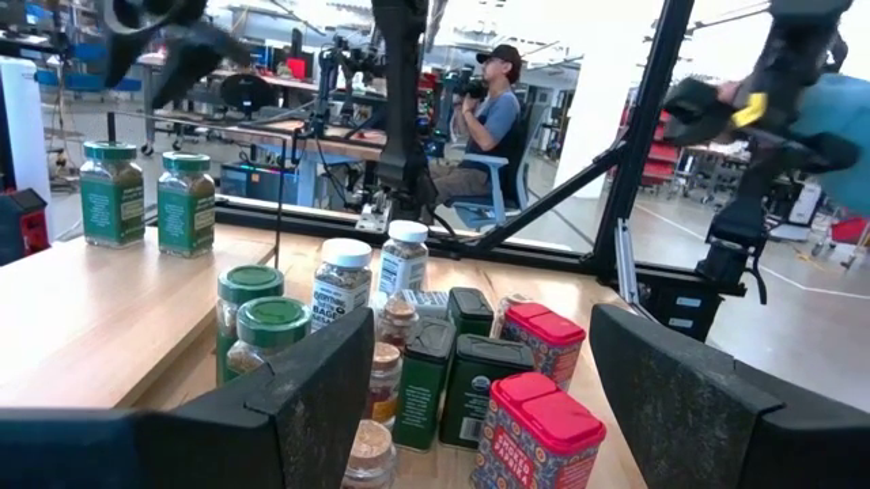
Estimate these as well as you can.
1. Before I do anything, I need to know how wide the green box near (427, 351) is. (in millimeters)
My estimate is 30 mm.
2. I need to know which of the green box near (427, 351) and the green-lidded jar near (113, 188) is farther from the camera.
The green-lidded jar.
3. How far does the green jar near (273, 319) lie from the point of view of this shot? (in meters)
It's about 0.268 m away.
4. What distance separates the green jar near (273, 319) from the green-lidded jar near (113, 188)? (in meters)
They're about 0.321 m apart.
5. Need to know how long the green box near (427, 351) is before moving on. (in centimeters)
I'd say 9.5 cm.
